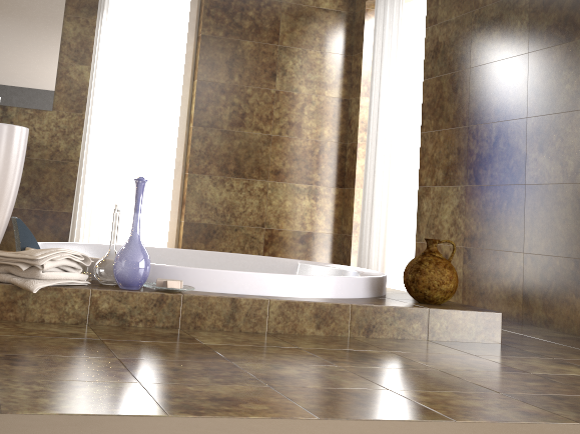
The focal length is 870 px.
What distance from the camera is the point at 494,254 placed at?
496cm

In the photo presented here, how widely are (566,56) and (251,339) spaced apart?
235 cm

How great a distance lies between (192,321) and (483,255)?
2.32m

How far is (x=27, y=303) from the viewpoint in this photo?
120 inches

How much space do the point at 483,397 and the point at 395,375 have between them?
0.30 m

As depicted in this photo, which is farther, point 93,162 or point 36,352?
point 93,162

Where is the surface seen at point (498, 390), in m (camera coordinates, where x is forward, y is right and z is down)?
(2.56, 0.57, 0.47)

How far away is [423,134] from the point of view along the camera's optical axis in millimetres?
5774

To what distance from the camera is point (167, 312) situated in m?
3.22

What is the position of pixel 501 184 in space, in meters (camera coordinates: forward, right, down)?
(4.91, 1.17, -0.19)

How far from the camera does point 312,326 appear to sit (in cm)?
341

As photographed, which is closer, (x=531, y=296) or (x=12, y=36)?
(x=531, y=296)

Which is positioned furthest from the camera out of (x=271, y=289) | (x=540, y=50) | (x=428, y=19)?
(x=428, y=19)

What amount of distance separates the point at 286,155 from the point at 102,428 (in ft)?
16.9

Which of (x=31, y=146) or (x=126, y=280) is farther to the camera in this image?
(x=31, y=146)

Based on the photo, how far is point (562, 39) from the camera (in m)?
4.44

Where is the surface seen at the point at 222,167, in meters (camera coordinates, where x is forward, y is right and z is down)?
(6.59, -0.51, -0.38)

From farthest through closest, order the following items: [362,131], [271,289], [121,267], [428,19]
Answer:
[362,131], [428,19], [271,289], [121,267]

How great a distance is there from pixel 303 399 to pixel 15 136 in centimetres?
408

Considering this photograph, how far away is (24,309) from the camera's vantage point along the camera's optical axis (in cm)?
304

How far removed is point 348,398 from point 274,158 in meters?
4.59

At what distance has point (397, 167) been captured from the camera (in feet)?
22.1

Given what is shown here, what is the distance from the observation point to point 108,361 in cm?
243
